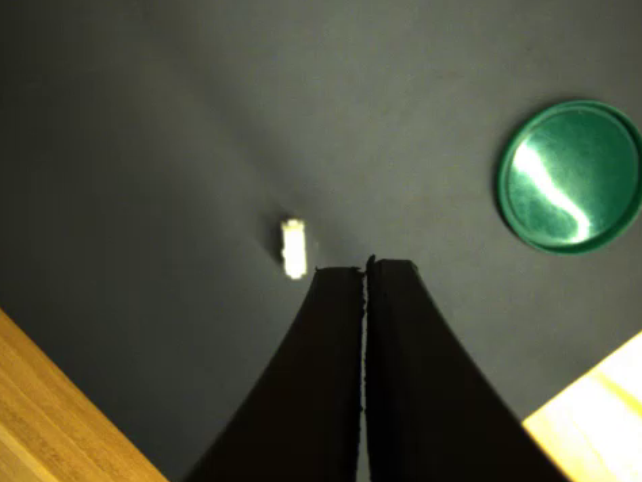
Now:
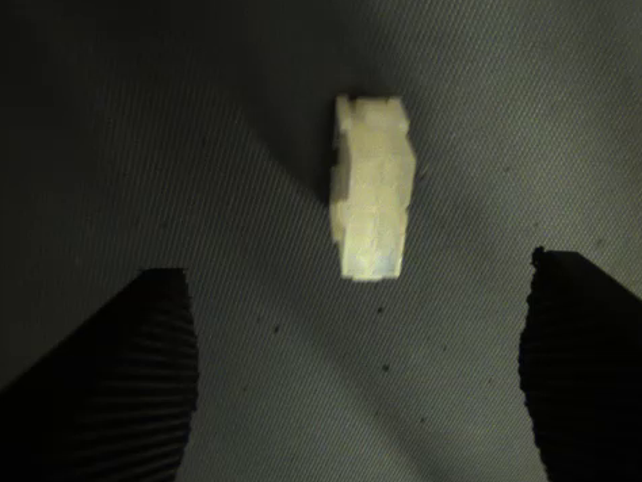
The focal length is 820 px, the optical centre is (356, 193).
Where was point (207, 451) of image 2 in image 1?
[194, 428]
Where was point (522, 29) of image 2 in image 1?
[307, 187]
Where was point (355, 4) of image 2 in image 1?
[235, 186]
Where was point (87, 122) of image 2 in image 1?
[127, 251]
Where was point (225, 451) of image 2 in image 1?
[204, 427]
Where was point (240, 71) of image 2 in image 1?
[191, 220]
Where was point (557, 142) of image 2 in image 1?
[336, 235]
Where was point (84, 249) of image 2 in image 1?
[127, 314]
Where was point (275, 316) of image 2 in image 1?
[220, 340]
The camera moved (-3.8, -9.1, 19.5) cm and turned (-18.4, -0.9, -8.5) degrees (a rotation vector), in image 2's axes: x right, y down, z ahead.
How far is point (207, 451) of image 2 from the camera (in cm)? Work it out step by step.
Same point in image 1: (194, 428)
Lens distortion: small
Corrected for the turn = (194, 428) rotated by (18.4, 0.9, 8.5) degrees = (200, 135)
Shift in y = 135 − 451 = -316 px
Pixels from centre = 135 − 193 = -58 px
Depth = (focal length × move down − pixels from centre × move ahead) ÷ shift = (820 × (-9.1) − (-58) × 19.5) ÷ (-316) = (-7462 − (-1131)) ÷ (-316) = -6331 ÷ (-316) = 20.0 cm
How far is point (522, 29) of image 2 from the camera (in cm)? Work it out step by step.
Same point in image 1: (307, 187)
Lens distortion: small
Corrected for the turn = (307, 187) rotated by (18.4, 0.9, 8.5) degrees = (339, -92)
Shift in x = 339 − 522 = -183 px
Pixels from centre = 339 − 356 = -17 px
Depth = (focal length × move right − pixels from centre × move ahead) ÷ shift = (820 × (-3.8) − (-17) × 19.5) ÷ (-183) = (-3116 − (-331.5)) ÷ (-183) = -2784.5 ÷ (-183) = 15.2 cm
